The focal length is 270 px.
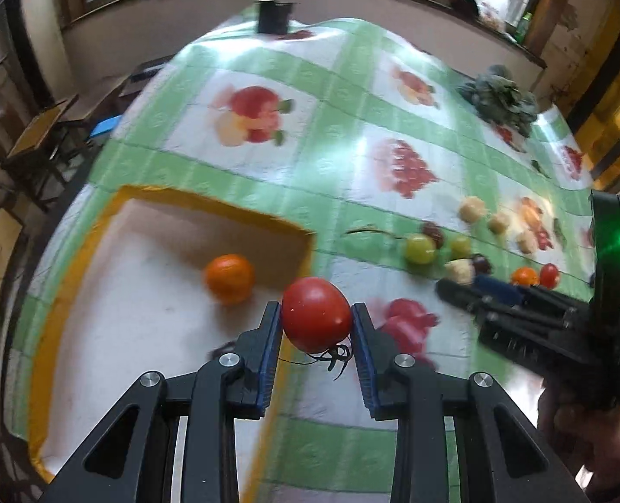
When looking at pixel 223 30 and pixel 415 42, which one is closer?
pixel 223 30

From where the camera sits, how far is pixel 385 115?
0.320m

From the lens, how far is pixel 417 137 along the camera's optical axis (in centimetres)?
31.1

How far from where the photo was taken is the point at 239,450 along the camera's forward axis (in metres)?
0.150

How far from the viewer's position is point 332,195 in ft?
0.835

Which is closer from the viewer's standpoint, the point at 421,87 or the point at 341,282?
the point at 341,282

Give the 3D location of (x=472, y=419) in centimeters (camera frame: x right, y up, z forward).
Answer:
(4.5, -4.7, 5.3)

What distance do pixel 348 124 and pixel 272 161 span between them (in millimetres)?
113

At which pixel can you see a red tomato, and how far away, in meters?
[317,320], 0.105 meters

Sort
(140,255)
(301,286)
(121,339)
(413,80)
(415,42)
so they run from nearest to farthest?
(301,286) → (121,339) → (140,255) → (413,80) → (415,42)

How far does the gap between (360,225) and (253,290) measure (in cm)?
11.2

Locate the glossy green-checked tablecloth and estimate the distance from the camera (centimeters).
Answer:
(318, 181), 26.0 centimeters

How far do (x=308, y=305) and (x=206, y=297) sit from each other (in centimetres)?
12.2

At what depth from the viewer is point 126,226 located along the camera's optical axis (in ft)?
0.690

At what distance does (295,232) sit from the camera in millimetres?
187

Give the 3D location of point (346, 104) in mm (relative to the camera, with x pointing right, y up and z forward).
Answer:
(46, 190, 306)

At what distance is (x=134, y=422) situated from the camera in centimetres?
5.3

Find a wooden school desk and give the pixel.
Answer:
(37, 134)

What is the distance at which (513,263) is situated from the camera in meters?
0.244

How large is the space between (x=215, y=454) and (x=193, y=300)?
166 mm
